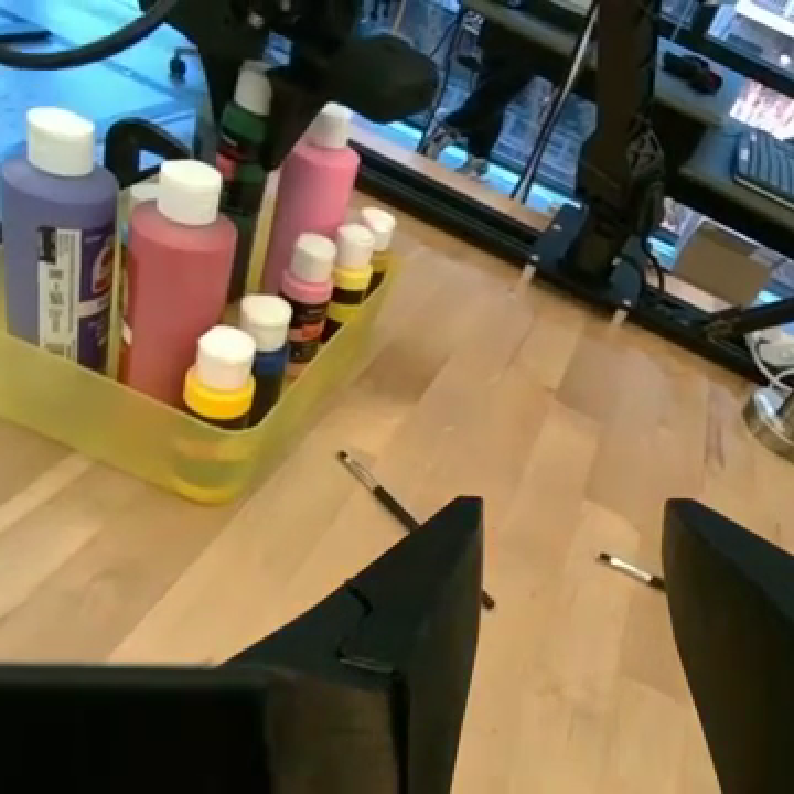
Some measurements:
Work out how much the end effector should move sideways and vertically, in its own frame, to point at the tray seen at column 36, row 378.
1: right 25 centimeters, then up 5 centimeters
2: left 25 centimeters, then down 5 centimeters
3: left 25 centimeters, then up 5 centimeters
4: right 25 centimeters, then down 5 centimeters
2
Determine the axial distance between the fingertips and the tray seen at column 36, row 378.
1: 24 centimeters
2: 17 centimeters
1
